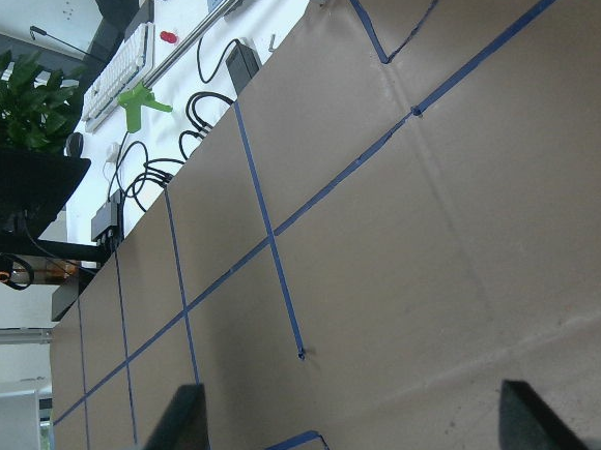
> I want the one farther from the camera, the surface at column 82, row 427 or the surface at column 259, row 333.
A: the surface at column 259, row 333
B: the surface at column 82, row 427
B
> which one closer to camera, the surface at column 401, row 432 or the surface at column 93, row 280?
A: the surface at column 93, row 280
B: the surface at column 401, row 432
B
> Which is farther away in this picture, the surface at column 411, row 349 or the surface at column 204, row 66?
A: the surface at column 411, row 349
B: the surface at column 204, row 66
B
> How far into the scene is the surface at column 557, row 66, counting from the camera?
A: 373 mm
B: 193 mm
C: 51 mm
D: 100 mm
A
